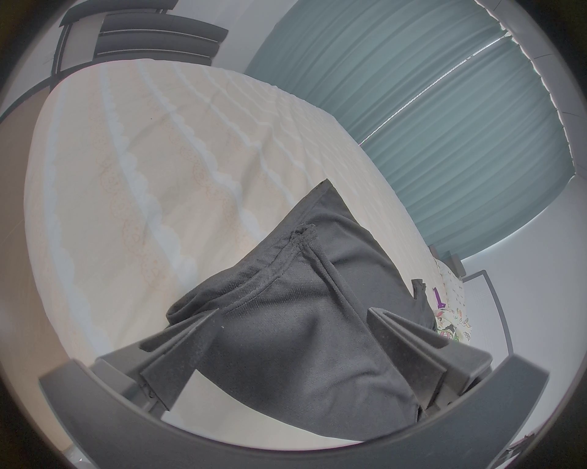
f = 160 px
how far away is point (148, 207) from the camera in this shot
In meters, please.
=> About 0.094 m from the camera.
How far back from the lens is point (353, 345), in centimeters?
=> Roughly 14.4 cm.
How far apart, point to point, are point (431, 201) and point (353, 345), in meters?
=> 1.723 m
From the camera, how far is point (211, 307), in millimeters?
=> Point (211, 307) sits about 88 mm away.
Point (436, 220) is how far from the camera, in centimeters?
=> That's 126.5 cm.
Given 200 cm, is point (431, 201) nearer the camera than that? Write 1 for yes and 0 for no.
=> 1
